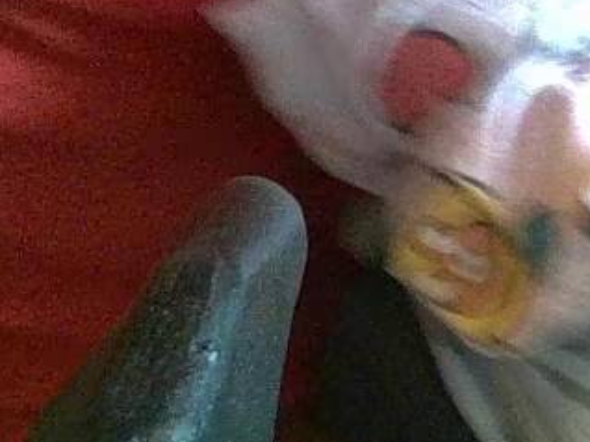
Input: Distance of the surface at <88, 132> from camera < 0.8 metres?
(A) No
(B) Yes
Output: B
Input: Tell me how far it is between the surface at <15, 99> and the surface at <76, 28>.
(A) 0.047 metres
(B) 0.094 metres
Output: A
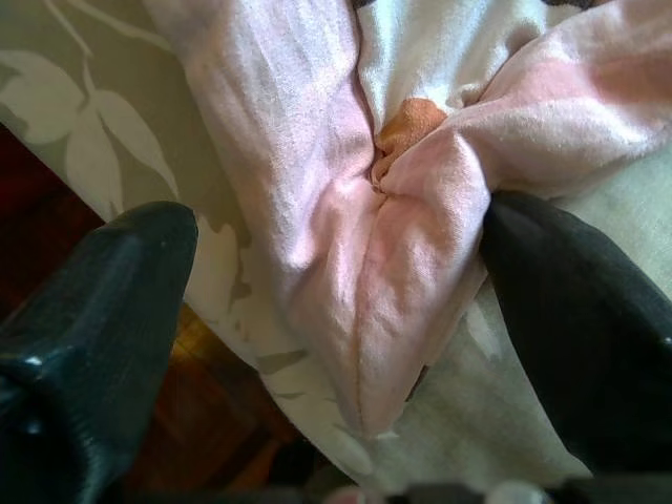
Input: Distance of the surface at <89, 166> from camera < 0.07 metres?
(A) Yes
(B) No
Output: B
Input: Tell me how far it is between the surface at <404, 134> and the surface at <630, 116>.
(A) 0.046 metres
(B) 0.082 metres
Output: A
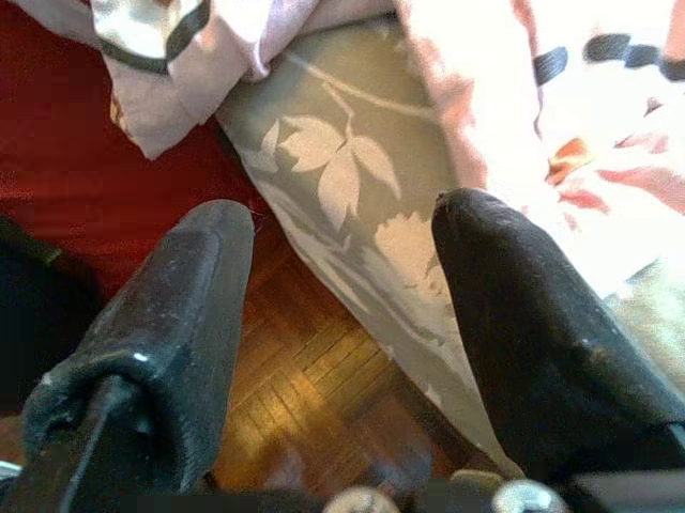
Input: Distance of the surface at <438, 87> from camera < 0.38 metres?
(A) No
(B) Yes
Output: B
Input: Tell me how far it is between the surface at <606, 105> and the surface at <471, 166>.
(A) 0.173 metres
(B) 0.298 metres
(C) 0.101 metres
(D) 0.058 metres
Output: D
